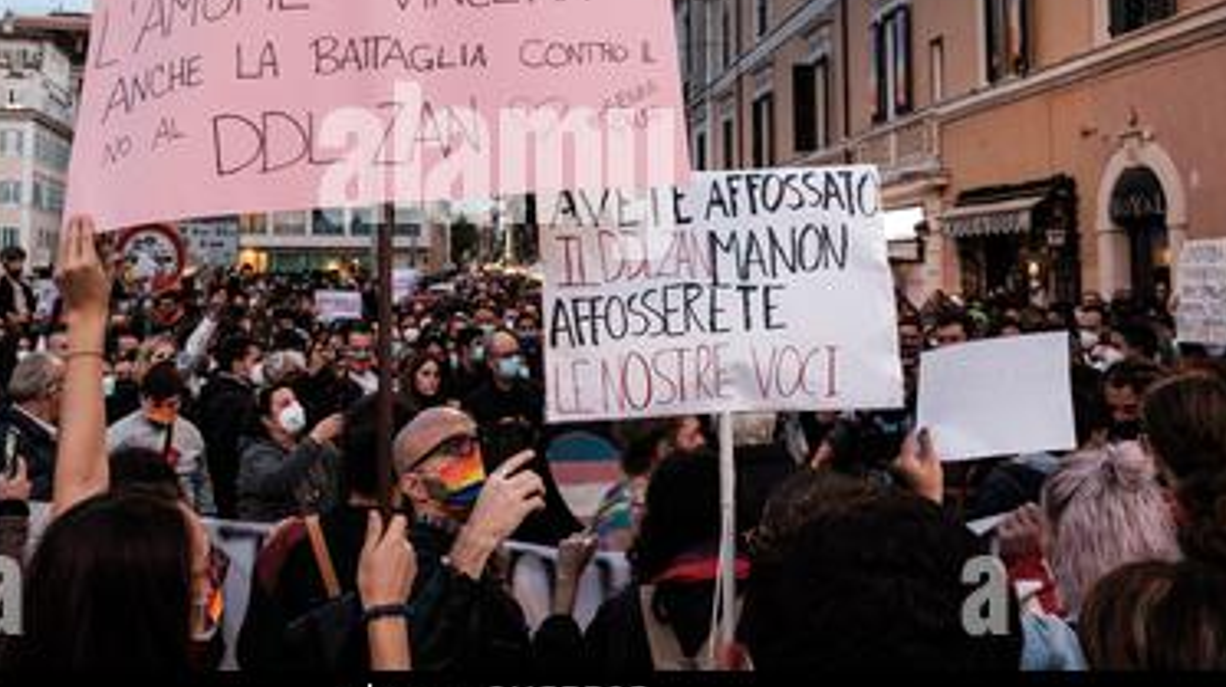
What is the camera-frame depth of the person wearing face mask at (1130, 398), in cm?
564.8
